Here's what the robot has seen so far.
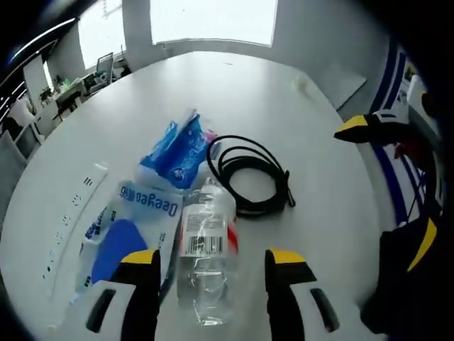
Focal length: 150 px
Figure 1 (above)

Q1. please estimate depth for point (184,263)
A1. Approx. 0.117 meters

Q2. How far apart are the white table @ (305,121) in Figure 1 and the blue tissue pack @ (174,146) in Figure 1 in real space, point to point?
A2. Approx. 0.344 meters

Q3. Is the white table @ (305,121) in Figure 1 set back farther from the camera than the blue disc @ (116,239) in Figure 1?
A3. Yes

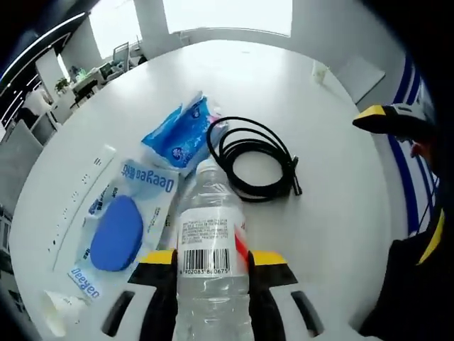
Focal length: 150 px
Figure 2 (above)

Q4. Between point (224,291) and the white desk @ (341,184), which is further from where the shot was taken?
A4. The white desk @ (341,184)

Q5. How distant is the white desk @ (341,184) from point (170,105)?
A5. Approx. 0.388 meters

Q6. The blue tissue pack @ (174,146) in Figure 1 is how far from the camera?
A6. Approx. 0.205 meters

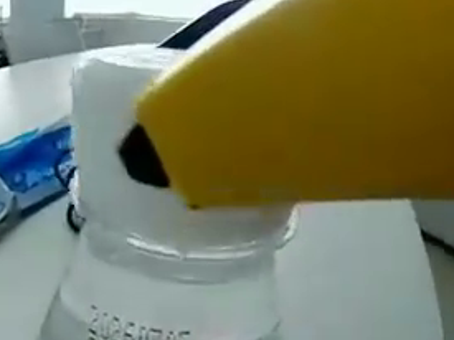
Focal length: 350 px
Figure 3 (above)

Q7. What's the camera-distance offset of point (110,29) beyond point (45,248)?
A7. Approx. 2.105 meters

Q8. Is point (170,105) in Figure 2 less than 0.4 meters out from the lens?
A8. Yes

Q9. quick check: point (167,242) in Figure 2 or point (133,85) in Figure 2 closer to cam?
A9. Point (167,242) in Figure 2

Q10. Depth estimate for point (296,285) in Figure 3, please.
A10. Approx. 0.274 meters

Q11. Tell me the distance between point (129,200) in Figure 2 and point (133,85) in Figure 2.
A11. Approx. 0.563 meters

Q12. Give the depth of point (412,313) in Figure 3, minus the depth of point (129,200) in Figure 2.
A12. 0.085 meters

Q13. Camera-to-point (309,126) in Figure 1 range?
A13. Approx. 0.325 meters

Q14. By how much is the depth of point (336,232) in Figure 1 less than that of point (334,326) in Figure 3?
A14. 0.066 meters

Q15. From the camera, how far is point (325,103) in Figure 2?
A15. Approx. 0.304 meters

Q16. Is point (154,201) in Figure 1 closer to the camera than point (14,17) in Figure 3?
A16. Yes

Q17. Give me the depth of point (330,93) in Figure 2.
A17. Approx. 0.350 meters

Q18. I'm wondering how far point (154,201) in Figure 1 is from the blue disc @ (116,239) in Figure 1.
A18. Approx. 0.077 meters

